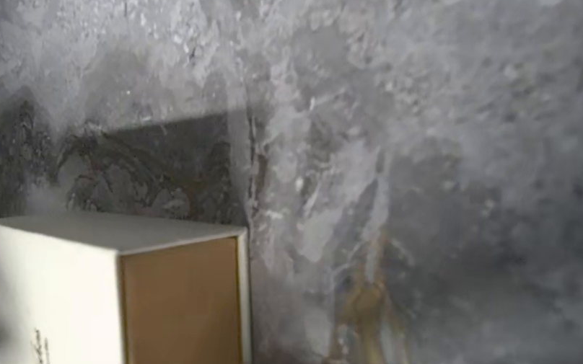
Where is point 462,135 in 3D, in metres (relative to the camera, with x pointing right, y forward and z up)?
(0.025, 0.081, 0.006)

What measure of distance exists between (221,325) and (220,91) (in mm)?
52

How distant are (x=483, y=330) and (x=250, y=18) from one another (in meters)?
0.07

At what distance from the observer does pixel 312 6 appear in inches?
3.90

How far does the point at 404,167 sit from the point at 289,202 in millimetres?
27

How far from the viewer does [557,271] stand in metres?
0.07

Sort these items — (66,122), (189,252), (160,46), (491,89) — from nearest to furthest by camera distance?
(491,89), (189,252), (160,46), (66,122)

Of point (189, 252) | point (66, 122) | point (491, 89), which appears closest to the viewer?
point (491, 89)

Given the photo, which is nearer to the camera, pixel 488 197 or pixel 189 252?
pixel 488 197

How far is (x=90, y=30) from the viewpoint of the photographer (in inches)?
6.35

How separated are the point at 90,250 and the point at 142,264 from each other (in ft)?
0.04

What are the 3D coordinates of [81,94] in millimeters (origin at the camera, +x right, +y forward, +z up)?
(-77, 168, 29)

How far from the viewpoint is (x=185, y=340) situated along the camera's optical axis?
0.10m

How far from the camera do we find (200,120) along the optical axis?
124 millimetres

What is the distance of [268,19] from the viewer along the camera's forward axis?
4.21 inches

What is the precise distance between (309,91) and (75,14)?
0.368 ft

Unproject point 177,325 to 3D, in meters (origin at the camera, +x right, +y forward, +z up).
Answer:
(-0.025, 0.098, -0.029)

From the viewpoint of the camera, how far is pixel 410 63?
3.39 inches

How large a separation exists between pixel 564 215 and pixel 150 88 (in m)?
0.11

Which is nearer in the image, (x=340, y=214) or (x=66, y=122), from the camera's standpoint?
(x=340, y=214)

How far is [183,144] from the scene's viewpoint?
12.9cm

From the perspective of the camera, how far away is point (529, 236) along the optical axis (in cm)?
7.5
